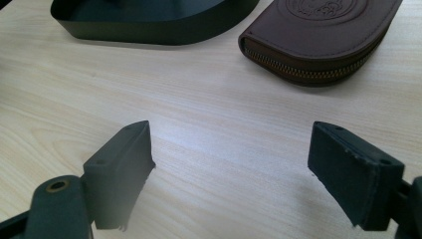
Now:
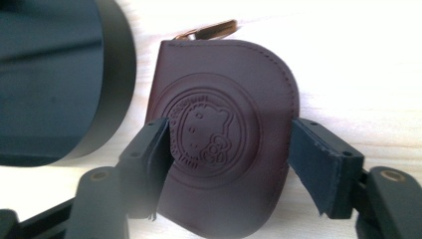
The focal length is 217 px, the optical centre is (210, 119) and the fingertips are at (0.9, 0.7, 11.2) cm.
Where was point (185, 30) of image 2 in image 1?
out of view
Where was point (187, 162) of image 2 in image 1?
[302, 13]
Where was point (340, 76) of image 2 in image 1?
out of view
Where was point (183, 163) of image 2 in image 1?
[298, 15]
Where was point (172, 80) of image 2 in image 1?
out of view
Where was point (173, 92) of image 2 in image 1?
out of view
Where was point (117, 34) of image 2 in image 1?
out of view
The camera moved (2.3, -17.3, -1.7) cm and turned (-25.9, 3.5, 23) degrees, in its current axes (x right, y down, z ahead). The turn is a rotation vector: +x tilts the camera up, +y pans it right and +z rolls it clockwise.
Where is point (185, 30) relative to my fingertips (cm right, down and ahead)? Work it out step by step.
Same point in image 1: out of view, so can't triangulate
Depth by eye ≈ 14.7 cm
Right of the camera = (x − centre x) × depth ÷ focal length = (185 − 210) × 14.7 ÷ 217 = -1.7 cm
Down from the camera = (y − centre y) × depth ÷ focal length = (30 − 119) × 14.7 ÷ 217 = -6.0 cm
Offset = (right, down, depth) − fingertips = (-1.7, -6.0, 14.7) − (0.9, 0.7, 11.2) = (-2.6, -6.7, 3.5) cm
Between the fingers? no
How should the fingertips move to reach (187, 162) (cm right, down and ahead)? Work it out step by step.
Same point in image 1: (302, 13)
Lens distortion: small
Corrected for the turn = (302, 13) rotated by (25.9, -3.5, -23) degrees = (232, -197)
Shift in y = -197 − 162 = -359 px
Pixels from centre = -197 − 119 = -316 px
Depth = (focal length × move down − pixels from centre × move ahead) ÷ shift = (217 × (-17.3) − (-316) × (-1.7)) ÷ (-359) = (-3754.1 − 537.2) ÷ (-359) = -4291.3 ÷ (-359) = 12.0 cm
Right of the camera = (x − centre x) × depth ÷ focal length = (187 − 210) × 12.0 ÷ 217 = -1.3 cm
Down from the camera = (y − centre y) × depth ÷ focal length = (162 − 119) × 12.0 ÷ 217 = 2.4 cm
Offset = (right, down, depth) − fingertips = (-1.3, 2.4, 12.0) − (0.9, 0.7, 11.2) = (-2.2, 1.7, 0.8) cm
Between the fingers? no
